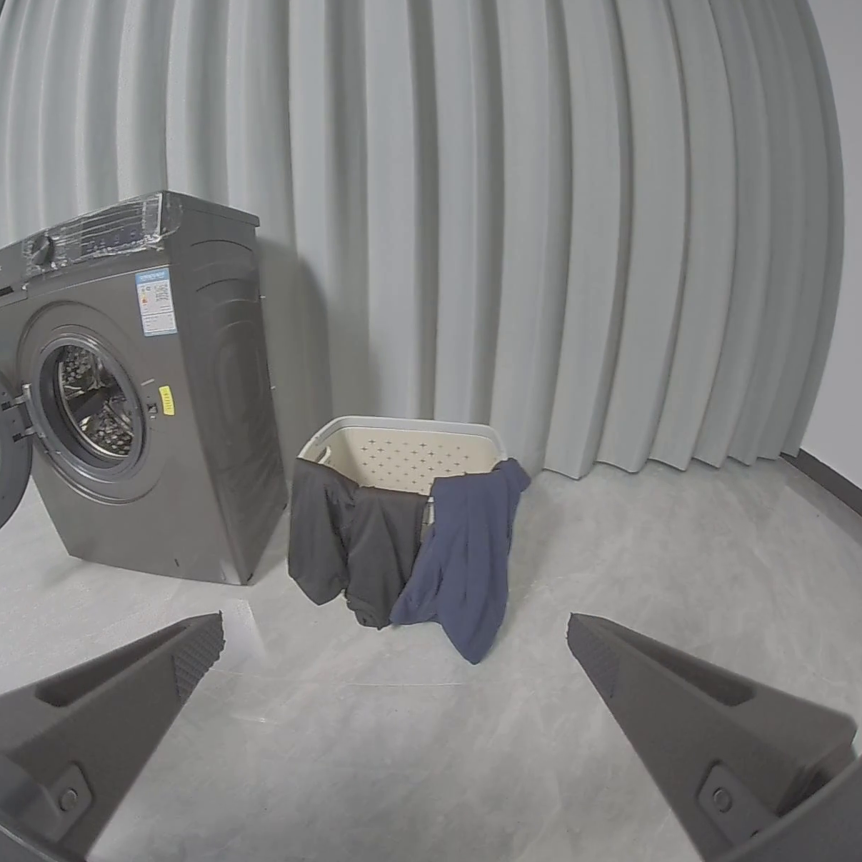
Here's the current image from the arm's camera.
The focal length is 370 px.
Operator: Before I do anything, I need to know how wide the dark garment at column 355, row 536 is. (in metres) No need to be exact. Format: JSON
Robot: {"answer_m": 0.24}
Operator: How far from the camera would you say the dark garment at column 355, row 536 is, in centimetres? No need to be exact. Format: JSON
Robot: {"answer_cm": 64}
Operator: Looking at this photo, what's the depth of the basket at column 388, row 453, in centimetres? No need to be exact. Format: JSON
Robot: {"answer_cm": 87}
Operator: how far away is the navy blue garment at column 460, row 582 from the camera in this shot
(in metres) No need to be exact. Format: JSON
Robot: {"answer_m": 0.60}
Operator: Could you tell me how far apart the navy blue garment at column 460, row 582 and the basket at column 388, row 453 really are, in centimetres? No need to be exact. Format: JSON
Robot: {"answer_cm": 36}
